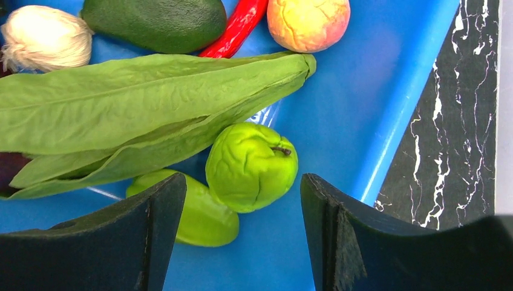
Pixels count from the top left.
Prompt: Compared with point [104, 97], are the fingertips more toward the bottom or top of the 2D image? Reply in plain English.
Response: The fingertips are nearer the bottom of the 2D image than point [104, 97].

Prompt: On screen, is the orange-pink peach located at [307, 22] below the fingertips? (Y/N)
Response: N.

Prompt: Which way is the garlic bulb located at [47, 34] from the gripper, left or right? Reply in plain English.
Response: Left for the garlic bulb located at [47, 34].

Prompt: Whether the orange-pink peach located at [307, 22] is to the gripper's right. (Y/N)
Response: Y.

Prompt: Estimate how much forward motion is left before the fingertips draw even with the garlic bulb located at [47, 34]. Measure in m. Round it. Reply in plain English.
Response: 0.08 m forward.

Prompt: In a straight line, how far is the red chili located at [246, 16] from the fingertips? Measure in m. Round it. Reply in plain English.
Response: 0.14 m in a straight line.

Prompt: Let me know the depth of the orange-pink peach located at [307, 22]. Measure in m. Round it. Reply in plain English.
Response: About 0.20 m from the camera.

